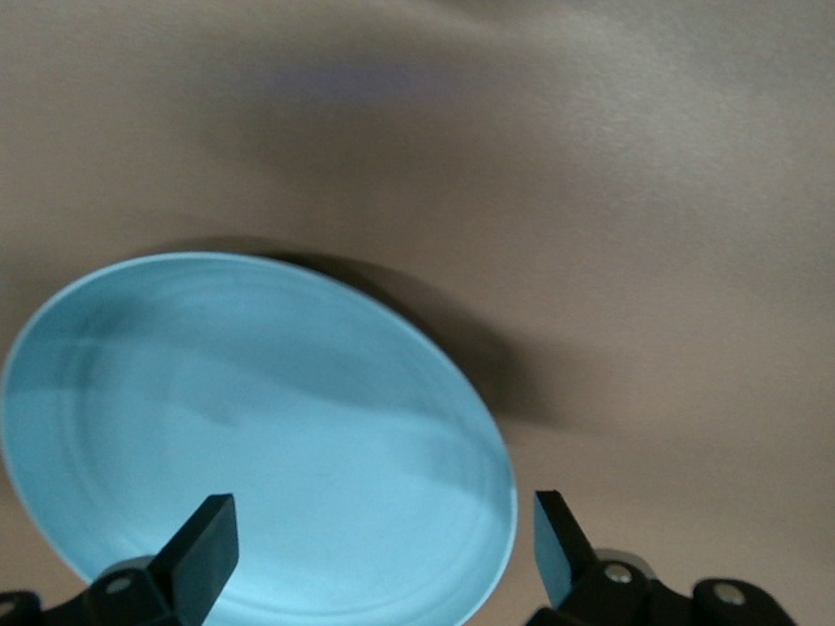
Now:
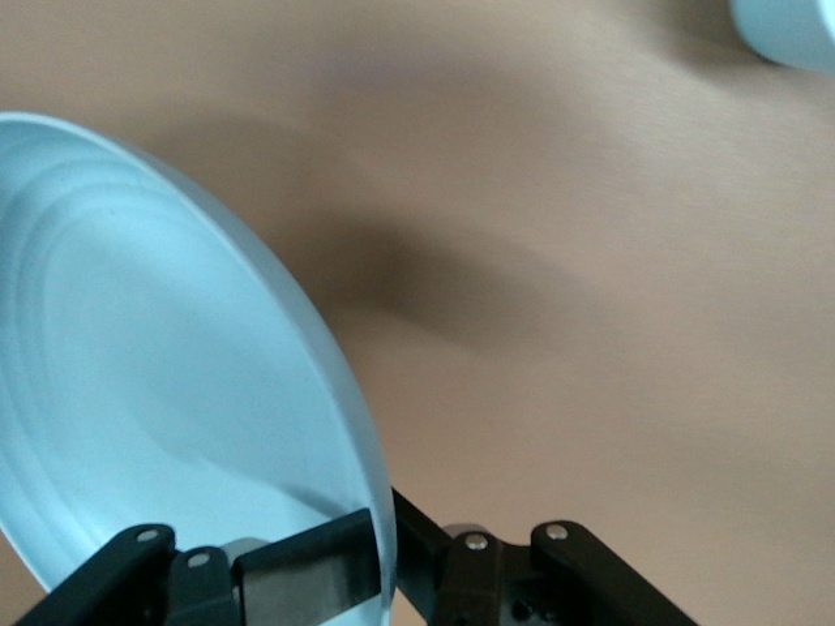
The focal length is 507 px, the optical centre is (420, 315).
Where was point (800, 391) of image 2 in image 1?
[701, 388]
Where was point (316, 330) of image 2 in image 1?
moved
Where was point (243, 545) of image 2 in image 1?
moved
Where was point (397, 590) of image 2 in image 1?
on the gripper
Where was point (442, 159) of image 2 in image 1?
[175, 187]
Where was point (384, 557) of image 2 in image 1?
on the gripper
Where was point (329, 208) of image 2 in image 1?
[70, 273]
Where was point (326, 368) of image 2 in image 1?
moved
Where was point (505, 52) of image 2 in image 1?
[199, 35]
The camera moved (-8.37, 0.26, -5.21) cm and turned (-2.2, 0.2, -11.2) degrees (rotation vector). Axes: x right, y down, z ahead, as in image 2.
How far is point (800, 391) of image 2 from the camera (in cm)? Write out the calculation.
In image 1: (701, 388)
Lens distortion: small
Corrected for the turn = (701, 388) rotated by (2.2, -0.2, 11.2) degrees = (679, 421)
Parallax in x = 679 − 800 = -121 px
Pixels from centre = 679 − 420 = 259 px
Depth = (focal length × move right − pixels from centre × move ahead) / parallax = (507 × (-8.37) − 259 × (-5.21)) / (-121) = (-4243.59 − (-1349.39)) / (-121) = -2894.2 / (-121) = 23.9 cm
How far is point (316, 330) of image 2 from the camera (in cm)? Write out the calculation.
In image 1: it moved, so can't triangulate
Depth by eye ≈ 11.5 cm
